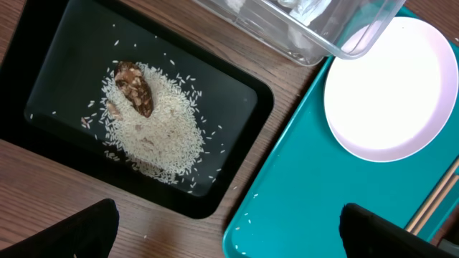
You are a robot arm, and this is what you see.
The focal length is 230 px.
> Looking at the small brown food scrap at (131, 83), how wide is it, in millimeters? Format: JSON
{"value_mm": 26}
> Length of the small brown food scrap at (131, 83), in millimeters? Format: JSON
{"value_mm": 70}
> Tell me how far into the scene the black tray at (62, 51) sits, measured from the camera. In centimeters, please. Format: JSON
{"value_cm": 26.6}
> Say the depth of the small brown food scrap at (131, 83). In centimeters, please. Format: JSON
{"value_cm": 26.1}
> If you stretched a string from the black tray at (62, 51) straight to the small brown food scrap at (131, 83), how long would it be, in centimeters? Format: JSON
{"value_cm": 9.1}
